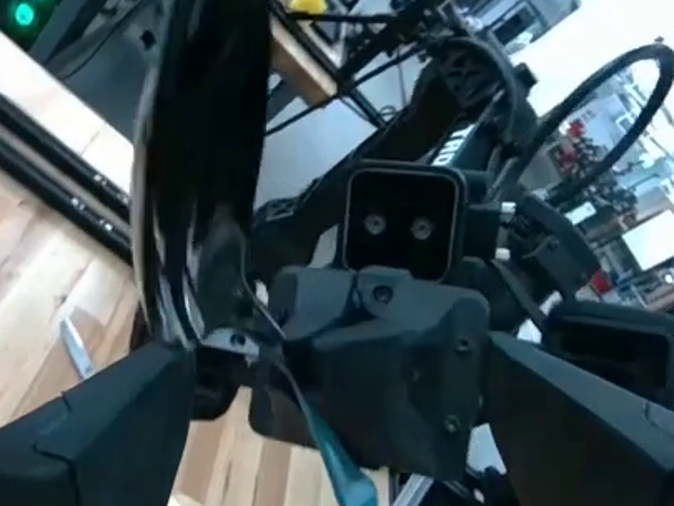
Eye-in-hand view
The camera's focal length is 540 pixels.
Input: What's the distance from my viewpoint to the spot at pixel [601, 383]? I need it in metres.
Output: Approximately 0.08 m.
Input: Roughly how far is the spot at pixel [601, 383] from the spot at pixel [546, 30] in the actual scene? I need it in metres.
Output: Roughly 5.15 m in a straight line.
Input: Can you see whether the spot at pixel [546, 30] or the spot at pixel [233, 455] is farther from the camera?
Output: The spot at pixel [546, 30] is further away.
